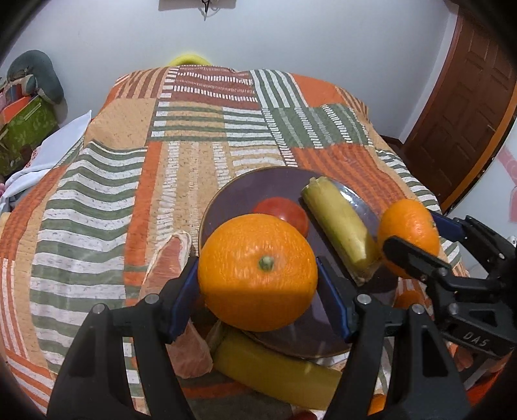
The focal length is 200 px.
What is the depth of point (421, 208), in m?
0.113
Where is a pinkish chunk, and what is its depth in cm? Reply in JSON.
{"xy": [168, 258], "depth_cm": 12.4}
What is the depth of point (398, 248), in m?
0.103
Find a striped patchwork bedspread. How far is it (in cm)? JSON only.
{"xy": [129, 161], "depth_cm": 21.1}
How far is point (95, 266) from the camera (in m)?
0.124
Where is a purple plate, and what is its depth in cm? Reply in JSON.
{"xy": [245, 191], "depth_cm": 19.2}
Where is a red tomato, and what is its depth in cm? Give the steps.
Location: (286, 212)
Edge pixels: (260, 201), (308, 223)
Size in the image = √((308 - 260)² + (223 - 201)²) = 53 px
Real size ≈ 4.1 cm
Distance = focal length · real size / size in the image = 200 · 4.1 / 53 = 15.5 cm
